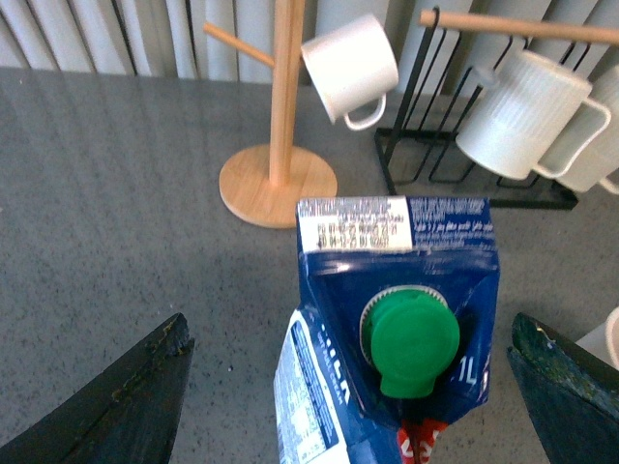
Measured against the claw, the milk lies right.
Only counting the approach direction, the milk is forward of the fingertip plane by 13 millimeters.
